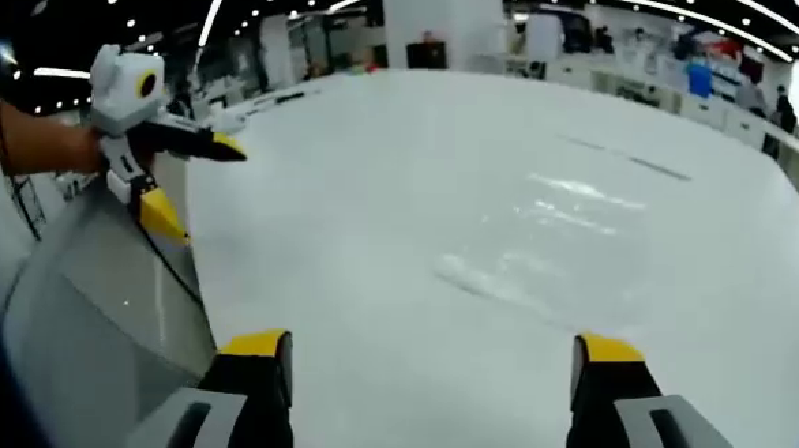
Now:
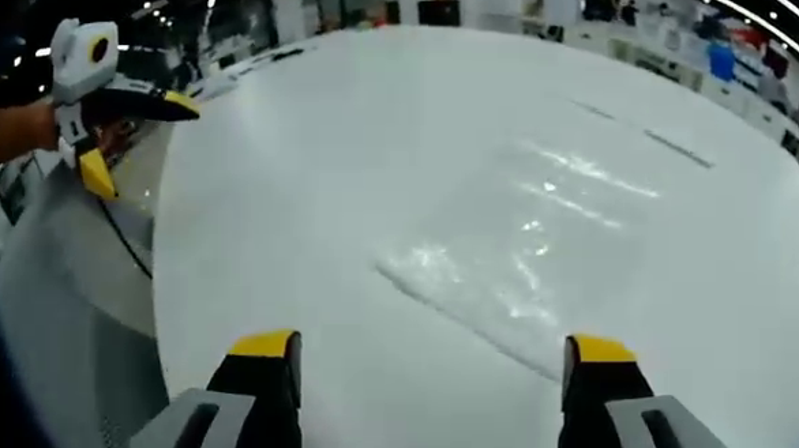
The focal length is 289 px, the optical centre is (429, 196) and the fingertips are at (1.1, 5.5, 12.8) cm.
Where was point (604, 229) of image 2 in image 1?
[606, 246]
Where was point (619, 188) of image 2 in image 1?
[615, 209]
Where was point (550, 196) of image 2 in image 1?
[554, 221]
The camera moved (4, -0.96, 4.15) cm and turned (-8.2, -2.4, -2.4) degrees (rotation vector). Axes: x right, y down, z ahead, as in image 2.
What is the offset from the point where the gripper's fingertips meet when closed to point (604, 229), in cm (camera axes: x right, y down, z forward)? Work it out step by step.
Same point in image 1: (606, 246)
Lens distortion: too large to triangulate
Depth by eye ~ 20.0 cm
Right of the camera ~ 14.0 cm
Down from the camera ~ 2.7 cm
Offset = (right, down, depth) - fingertips = (14.0, 2.7, 20.0) - (1.1, 5.5, 12.8) = (12.9, -2.8, 7.2) cm
Between the fingers? no
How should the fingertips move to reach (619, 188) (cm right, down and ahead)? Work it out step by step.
Same point in image 1: (615, 209)
Lens distortion: too large to triangulate
Depth by eye ~ 23.8 cm
Right of the camera ~ 18.5 cm
Down from the camera ~ -0.7 cm
Offset = (right, down, depth) - fingertips = (18.5, -0.7, 23.8) - (1.1, 5.5, 12.8) = (17.4, -6.2, 11.0) cm
Between the fingers? no
